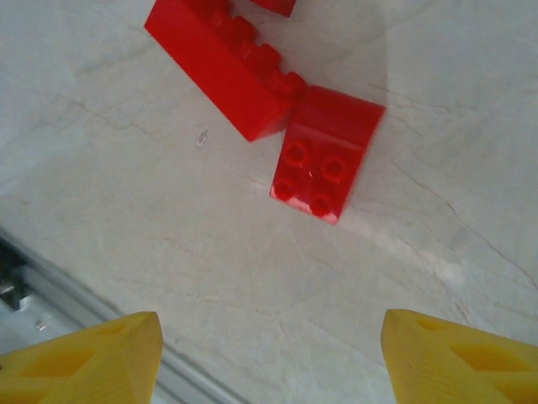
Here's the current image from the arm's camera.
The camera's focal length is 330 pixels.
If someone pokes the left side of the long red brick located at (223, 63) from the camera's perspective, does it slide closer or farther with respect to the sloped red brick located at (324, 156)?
Closer
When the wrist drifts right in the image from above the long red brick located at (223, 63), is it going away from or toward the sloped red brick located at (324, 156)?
Toward
